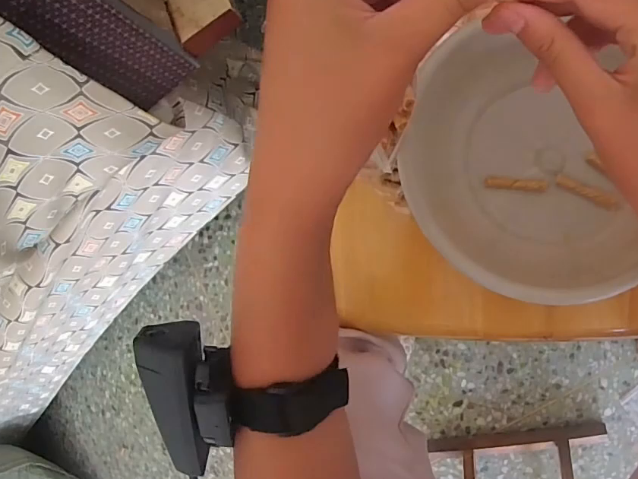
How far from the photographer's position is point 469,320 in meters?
0.326

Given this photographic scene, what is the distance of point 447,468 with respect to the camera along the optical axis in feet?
2.453

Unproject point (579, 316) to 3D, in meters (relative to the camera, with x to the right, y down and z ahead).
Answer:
(0.185, 0.055, 0.293)

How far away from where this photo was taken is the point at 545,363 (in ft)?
2.247

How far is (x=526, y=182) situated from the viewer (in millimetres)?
304

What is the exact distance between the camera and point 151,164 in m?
0.576

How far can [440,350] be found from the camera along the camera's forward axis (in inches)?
29.78

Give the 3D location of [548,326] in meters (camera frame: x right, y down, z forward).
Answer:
(0.164, 0.062, 0.302)

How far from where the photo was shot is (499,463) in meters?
0.715

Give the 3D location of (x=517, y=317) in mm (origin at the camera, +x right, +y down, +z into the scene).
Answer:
(142, 56, 312)

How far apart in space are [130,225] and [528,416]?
0.716 meters

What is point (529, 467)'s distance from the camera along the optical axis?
691 mm

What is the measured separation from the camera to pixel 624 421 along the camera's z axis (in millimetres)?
629
